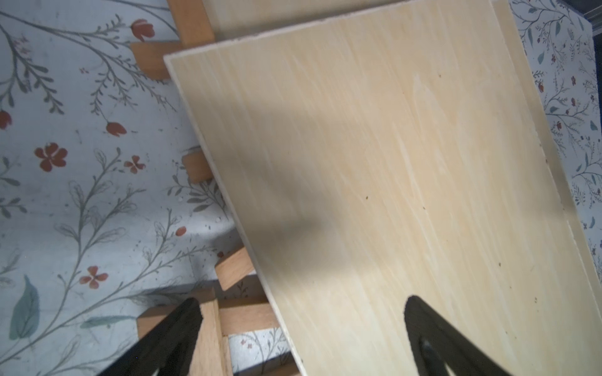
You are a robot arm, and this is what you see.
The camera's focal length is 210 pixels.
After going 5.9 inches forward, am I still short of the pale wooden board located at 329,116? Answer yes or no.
no
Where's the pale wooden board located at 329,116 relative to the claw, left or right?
right
